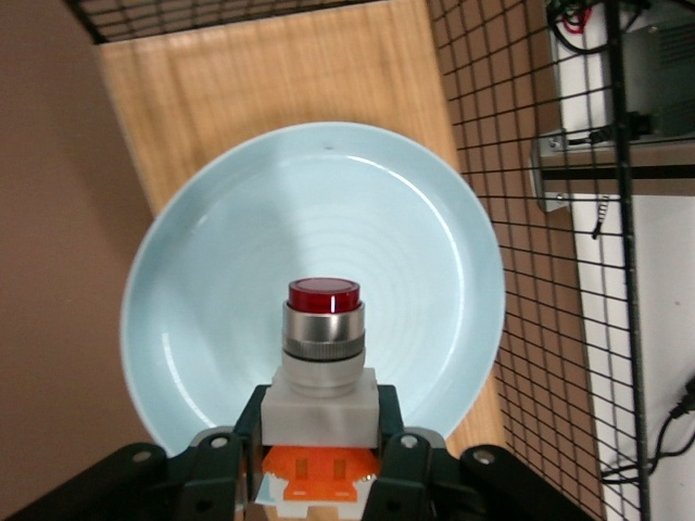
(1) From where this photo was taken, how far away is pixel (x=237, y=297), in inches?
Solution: The camera is 7.6in from pixel (x=237, y=297).
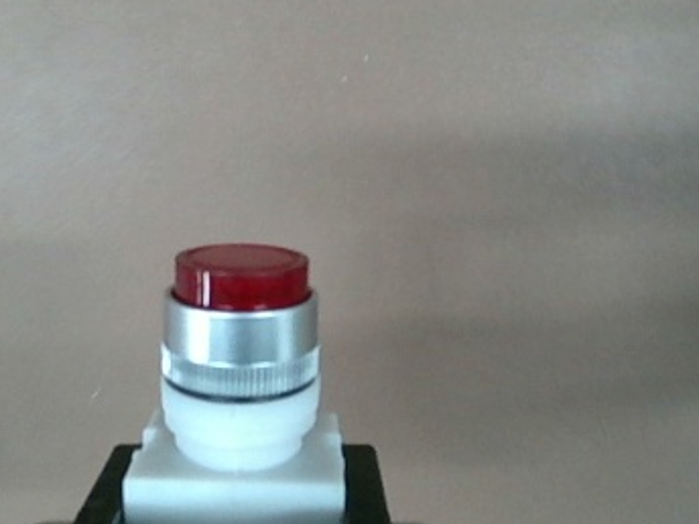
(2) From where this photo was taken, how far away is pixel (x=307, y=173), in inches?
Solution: The camera is 10.4in from pixel (x=307, y=173).
